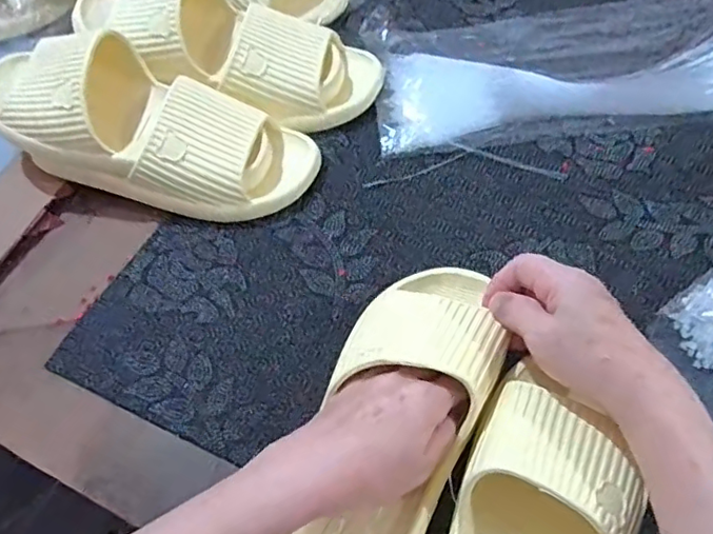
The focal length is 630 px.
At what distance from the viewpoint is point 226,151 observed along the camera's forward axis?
0.504 m

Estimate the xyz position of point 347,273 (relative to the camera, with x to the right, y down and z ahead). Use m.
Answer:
(-0.007, 0.006, 0.489)

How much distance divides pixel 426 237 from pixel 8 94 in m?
0.355

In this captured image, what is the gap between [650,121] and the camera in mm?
562

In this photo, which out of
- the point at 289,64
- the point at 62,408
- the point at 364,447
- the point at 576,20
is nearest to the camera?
the point at 364,447

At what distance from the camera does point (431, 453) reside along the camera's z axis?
0.354 meters

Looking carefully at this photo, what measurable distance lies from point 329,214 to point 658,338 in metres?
0.268

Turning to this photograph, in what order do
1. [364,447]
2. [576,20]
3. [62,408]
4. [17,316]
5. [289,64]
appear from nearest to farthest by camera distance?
[364,447]
[62,408]
[17,316]
[289,64]
[576,20]

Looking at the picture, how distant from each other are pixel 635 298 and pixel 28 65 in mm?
516

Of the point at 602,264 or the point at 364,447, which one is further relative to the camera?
the point at 602,264

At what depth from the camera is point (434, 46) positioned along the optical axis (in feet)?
1.922

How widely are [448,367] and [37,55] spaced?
0.428 meters

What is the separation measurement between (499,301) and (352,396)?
117 millimetres

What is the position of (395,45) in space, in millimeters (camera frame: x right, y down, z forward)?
(36, -201, 596)

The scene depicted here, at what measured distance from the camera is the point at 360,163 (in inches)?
21.60

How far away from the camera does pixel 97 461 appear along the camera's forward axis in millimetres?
423

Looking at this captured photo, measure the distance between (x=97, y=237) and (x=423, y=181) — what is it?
277 millimetres

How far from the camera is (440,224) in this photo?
0.511 meters

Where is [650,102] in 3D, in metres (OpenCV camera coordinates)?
(0.261, -0.144, 0.570)

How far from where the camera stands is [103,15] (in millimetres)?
565

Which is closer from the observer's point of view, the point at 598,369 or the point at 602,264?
the point at 598,369

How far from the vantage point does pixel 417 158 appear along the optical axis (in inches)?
21.62

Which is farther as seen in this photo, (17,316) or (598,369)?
(17,316)
